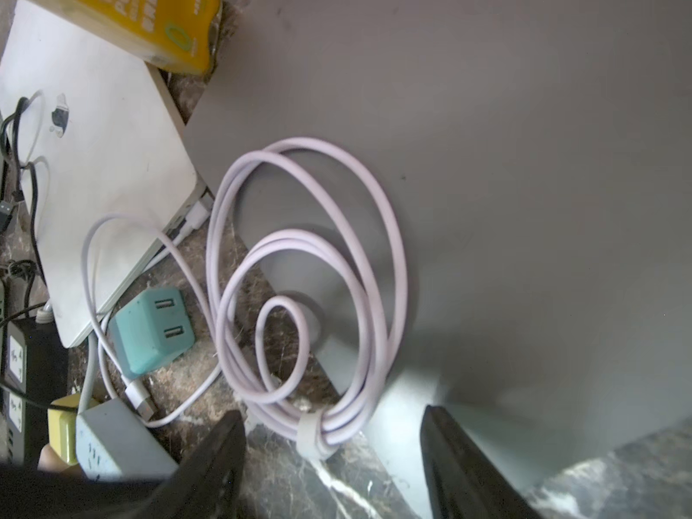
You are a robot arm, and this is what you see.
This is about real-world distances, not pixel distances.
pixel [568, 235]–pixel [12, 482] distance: 19.7 cm
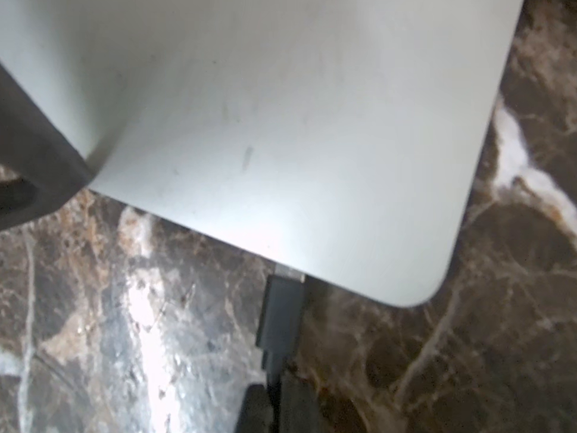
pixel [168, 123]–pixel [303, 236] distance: 4.3 cm
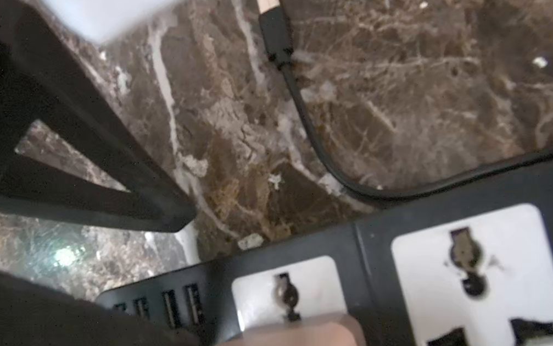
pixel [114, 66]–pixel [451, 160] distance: 14.7 cm
